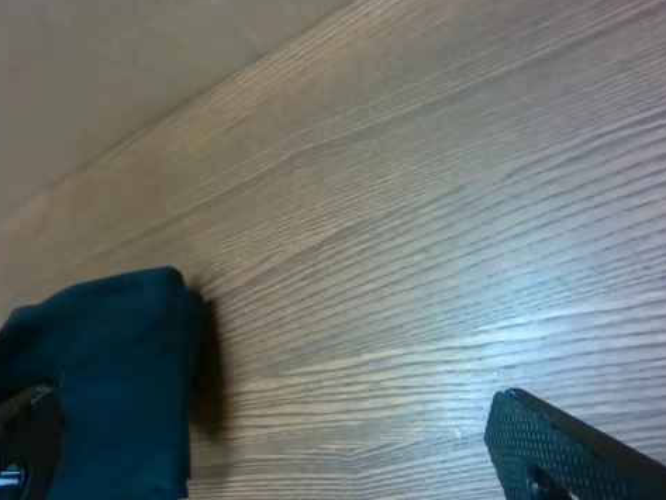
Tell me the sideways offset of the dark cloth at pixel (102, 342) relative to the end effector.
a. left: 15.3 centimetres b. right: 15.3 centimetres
a.
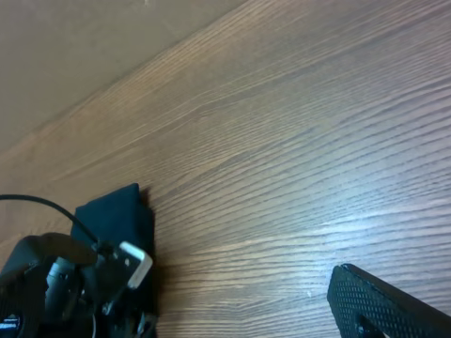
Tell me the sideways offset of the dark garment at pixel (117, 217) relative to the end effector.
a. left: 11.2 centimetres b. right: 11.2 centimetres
a.
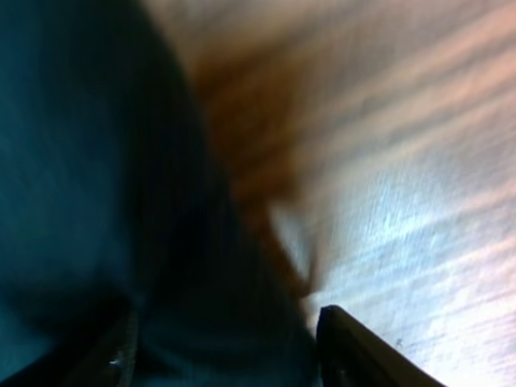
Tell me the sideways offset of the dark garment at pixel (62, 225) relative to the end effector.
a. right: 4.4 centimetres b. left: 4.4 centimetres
b.
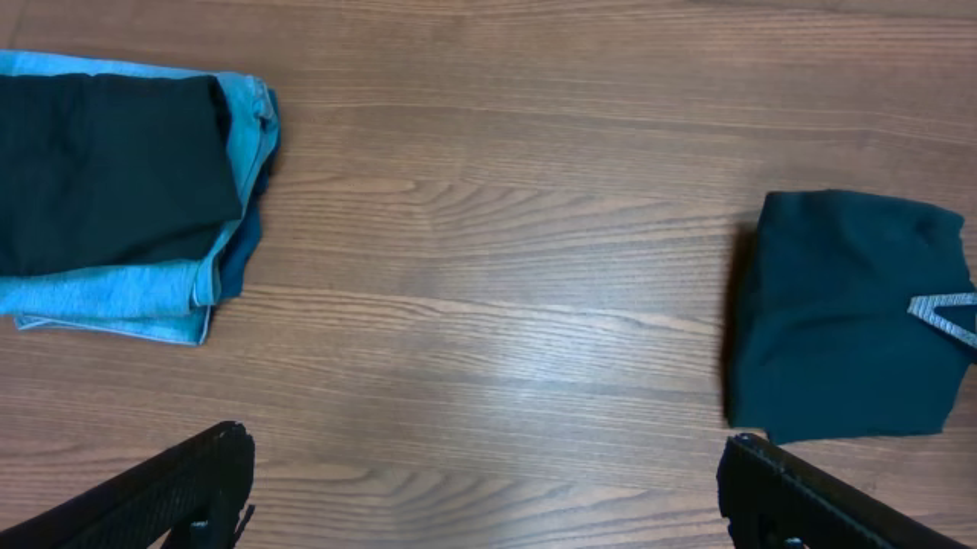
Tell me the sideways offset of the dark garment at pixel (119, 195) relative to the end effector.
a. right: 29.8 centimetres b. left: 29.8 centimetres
b.
